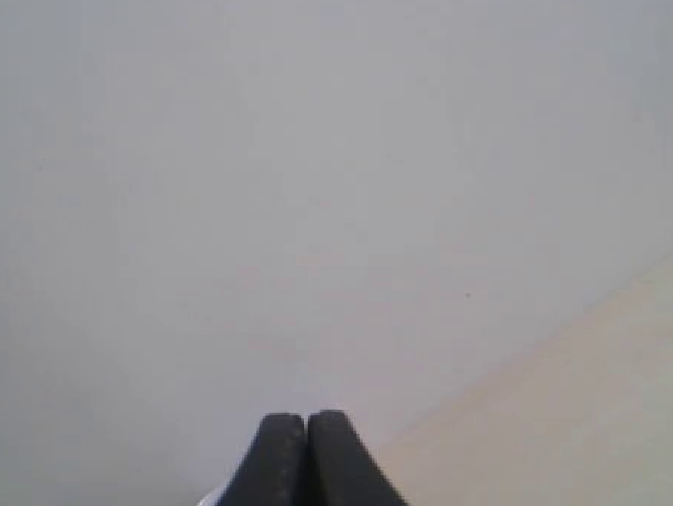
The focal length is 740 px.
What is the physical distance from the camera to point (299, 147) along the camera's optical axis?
637 millimetres

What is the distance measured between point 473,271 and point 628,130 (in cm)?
17.8

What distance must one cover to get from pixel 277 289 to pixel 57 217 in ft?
0.666

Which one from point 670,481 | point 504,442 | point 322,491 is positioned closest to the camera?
point 322,491

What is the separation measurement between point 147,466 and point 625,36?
574mm

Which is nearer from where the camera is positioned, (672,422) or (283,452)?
(283,452)

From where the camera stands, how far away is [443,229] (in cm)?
66.6

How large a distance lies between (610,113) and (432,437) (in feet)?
1.059

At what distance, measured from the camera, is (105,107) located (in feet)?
2.015

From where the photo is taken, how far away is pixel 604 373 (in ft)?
1.946

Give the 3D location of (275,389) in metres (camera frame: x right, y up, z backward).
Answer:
(-0.057, -0.129, -0.689)

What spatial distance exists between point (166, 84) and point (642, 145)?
0.413 m

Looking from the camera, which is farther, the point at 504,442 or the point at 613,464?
the point at 504,442

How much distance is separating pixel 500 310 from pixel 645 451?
0.220 meters

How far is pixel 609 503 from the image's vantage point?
465 mm

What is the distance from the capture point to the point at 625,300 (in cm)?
67.6

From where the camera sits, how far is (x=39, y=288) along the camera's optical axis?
0.646 m

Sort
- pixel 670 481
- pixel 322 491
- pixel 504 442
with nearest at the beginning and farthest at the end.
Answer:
pixel 322 491, pixel 670 481, pixel 504 442

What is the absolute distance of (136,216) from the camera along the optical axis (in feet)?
2.095

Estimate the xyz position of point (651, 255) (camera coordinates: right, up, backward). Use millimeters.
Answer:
(284, -2, -689)

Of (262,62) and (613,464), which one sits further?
(262,62)

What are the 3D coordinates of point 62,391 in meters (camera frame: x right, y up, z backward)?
(-0.254, -0.128, -0.671)

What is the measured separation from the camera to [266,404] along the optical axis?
27.26 inches
